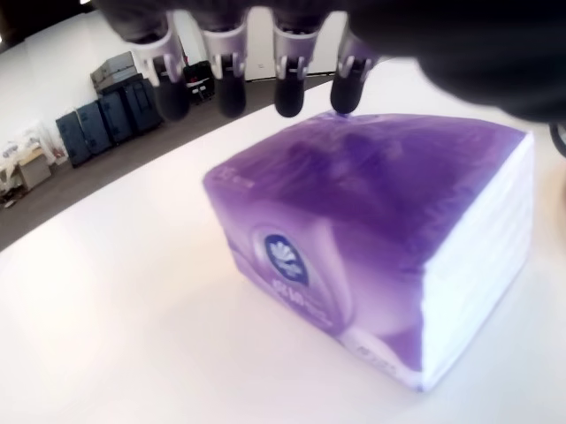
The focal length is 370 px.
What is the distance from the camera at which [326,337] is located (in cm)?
17.0

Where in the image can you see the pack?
(370,220)
